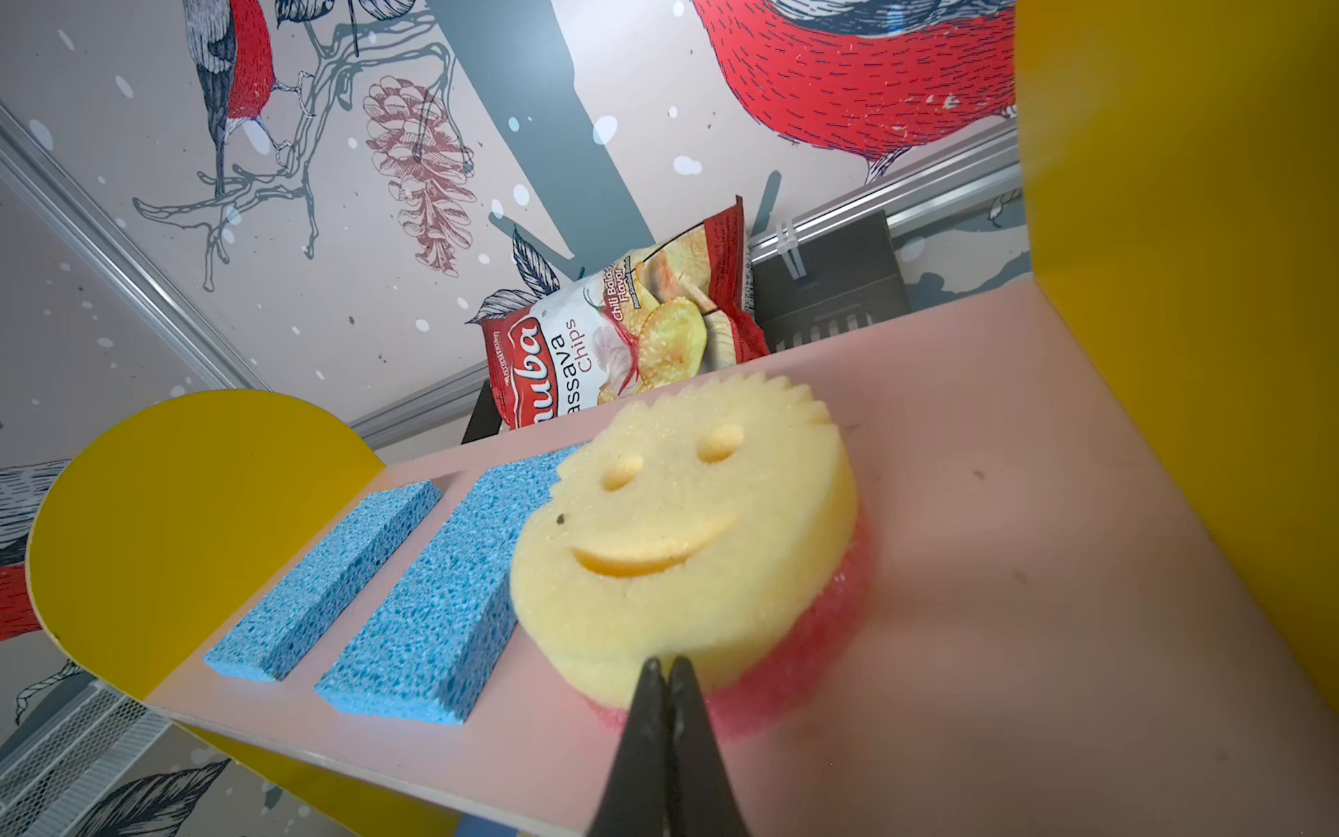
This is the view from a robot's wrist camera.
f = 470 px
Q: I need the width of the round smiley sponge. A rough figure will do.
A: The round smiley sponge is approximately 9 cm in width.
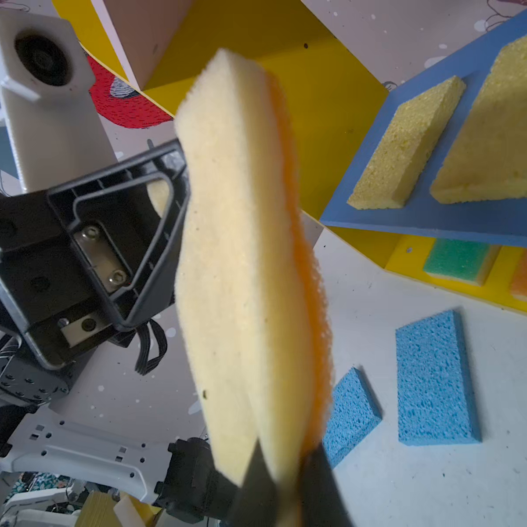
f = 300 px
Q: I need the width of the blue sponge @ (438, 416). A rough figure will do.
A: The blue sponge @ (438, 416) is approximately 8 cm in width.
